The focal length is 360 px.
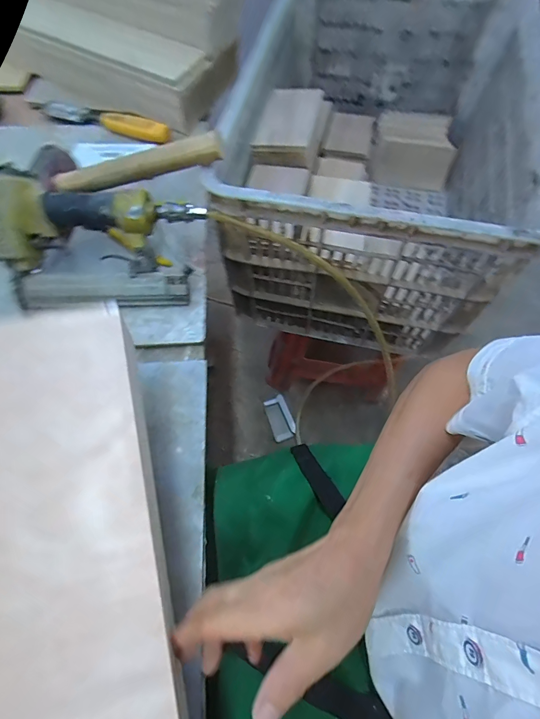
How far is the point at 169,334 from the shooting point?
17.94 inches

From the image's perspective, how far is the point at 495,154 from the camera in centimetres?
59.5

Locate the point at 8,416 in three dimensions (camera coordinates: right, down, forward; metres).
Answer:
(-0.170, 0.037, 0.231)

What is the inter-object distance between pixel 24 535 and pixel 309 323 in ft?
1.73

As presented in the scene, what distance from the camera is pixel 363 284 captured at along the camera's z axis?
523 millimetres

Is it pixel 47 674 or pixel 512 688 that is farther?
pixel 47 674

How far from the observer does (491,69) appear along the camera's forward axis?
0.65 metres

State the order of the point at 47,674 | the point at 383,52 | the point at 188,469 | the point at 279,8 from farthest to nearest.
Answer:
the point at 383,52 → the point at 279,8 → the point at 188,469 → the point at 47,674

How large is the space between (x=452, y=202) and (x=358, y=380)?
0.49 meters

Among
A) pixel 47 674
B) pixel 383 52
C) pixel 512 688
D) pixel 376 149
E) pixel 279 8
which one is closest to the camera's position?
pixel 512 688

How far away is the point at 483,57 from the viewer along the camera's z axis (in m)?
0.67

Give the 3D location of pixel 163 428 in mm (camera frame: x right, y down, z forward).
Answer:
(-124, 80, 414)

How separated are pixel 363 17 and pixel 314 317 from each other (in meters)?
0.60

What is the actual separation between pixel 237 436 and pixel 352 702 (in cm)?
76.9

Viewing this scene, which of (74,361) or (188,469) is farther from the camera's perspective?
(188,469)

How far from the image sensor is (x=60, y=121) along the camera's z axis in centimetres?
58.7

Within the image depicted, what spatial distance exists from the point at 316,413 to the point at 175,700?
0.87m

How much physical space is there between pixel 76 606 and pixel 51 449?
95mm

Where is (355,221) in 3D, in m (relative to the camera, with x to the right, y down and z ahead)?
(0.101, -0.162, 0.419)

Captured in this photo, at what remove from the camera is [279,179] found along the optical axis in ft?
1.90

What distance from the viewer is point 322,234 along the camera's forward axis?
1.499 feet

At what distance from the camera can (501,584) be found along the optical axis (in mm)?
206

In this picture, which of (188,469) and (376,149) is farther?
(376,149)
